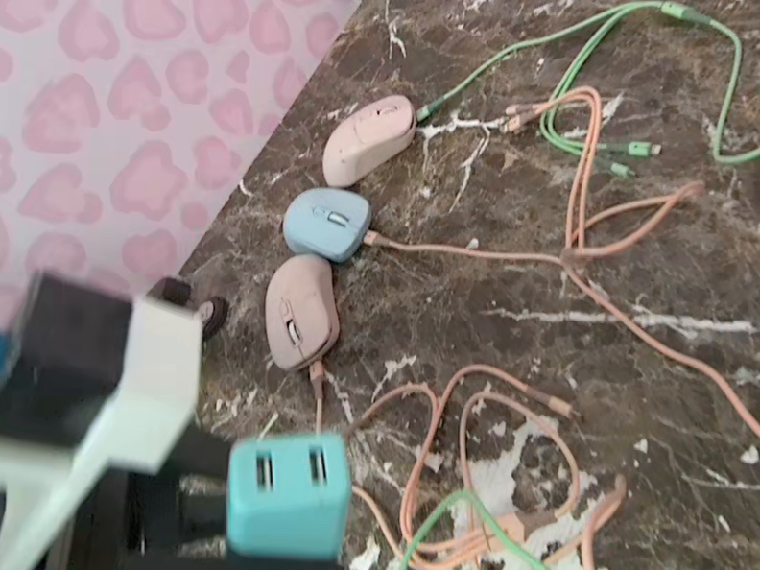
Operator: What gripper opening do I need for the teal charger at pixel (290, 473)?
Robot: Probably around 0.040 m.
